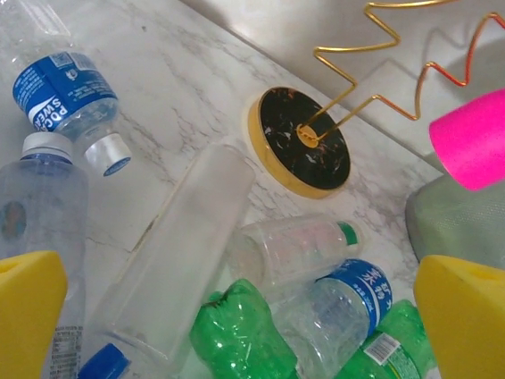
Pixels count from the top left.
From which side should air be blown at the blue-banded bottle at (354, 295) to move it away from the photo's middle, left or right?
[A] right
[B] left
[B] left
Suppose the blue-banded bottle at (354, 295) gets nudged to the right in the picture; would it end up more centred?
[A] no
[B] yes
[A] no
